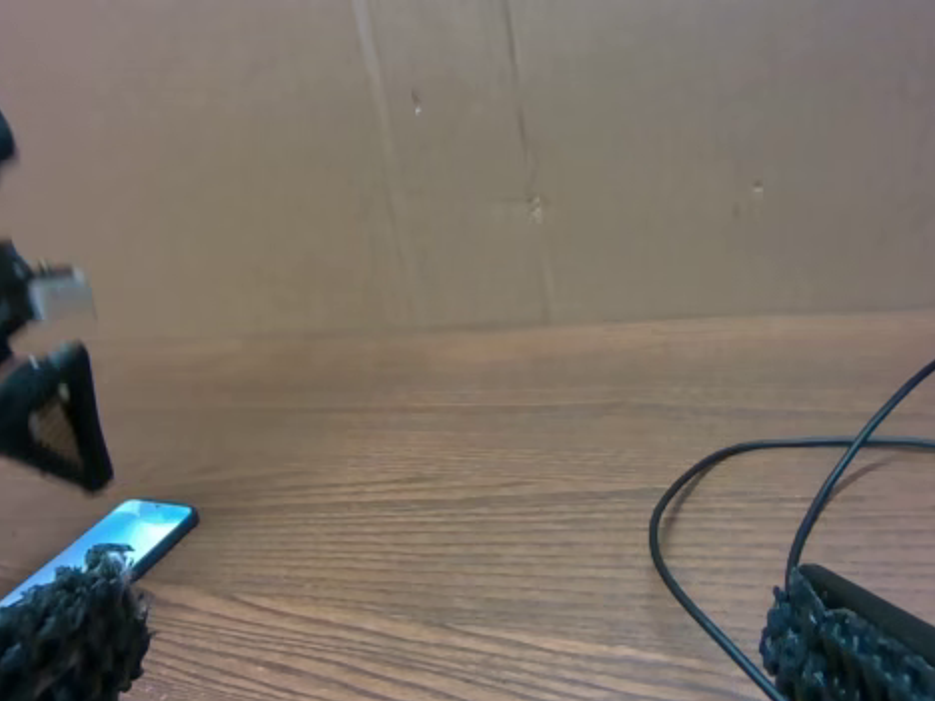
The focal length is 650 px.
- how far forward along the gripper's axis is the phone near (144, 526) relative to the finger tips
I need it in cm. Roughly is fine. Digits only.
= 28
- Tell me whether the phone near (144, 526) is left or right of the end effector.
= left
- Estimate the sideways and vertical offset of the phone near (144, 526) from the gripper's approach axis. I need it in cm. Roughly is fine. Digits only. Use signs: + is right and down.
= (-23, 22)
